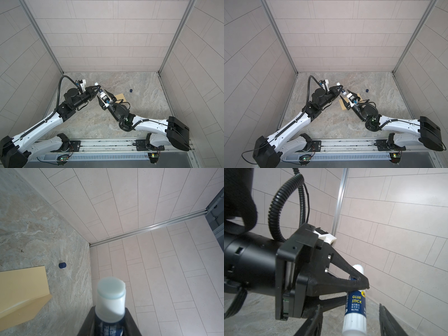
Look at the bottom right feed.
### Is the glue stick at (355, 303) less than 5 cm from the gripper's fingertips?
yes

